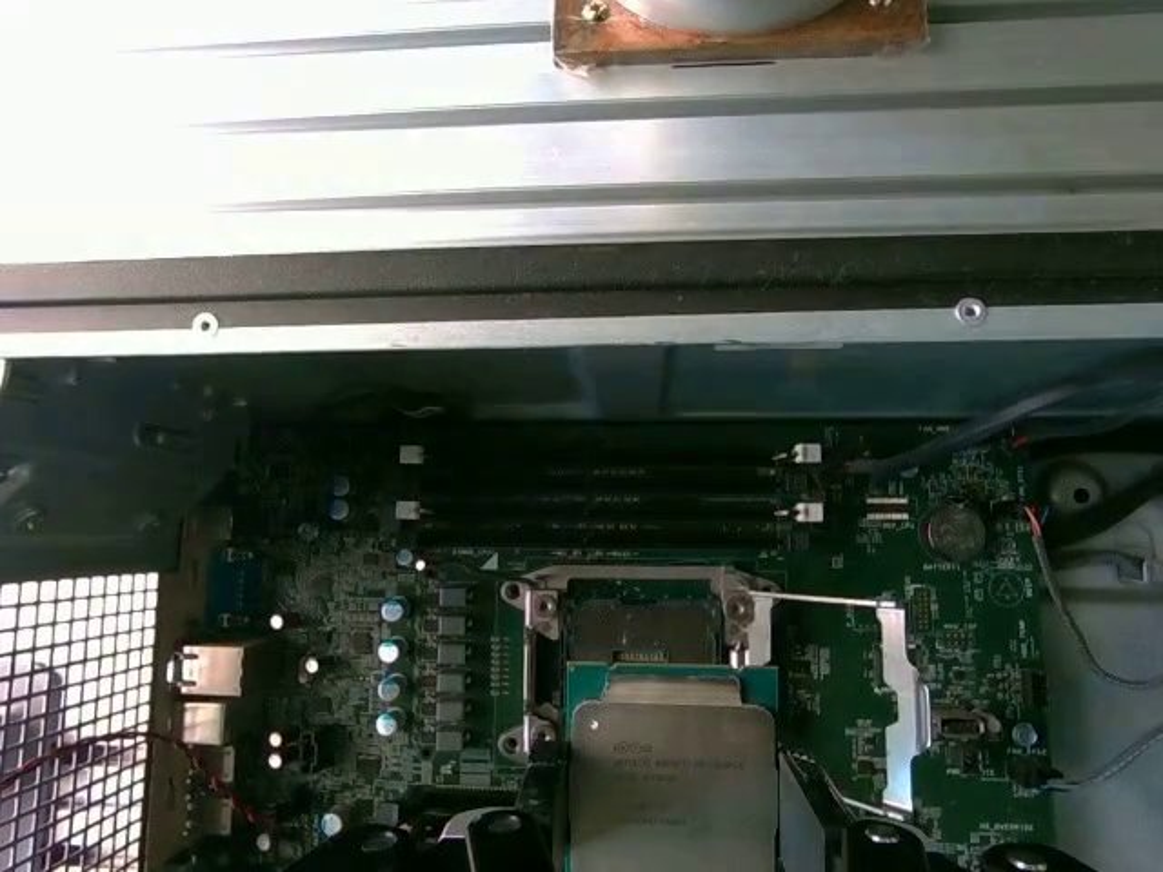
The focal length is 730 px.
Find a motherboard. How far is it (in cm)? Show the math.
Location: (442, 573)
Edge pixels: (269, 644), (1040, 644)
Size in pixels = 1040 − 269 = 771 px
True size ≈ 28.0 cm
Depth = focal length × true size / size in pixels = 730 × 28.0 / 771 = 26.5 cm
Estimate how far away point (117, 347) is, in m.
0.136
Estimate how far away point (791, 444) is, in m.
0.266
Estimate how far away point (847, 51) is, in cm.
30.6
